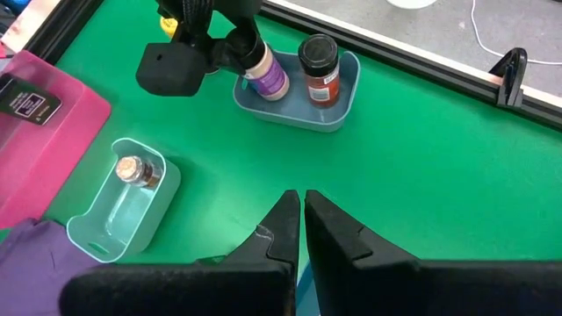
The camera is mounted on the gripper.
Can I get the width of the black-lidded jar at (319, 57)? about 4 cm
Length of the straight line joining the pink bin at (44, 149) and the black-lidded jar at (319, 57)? about 42 cm
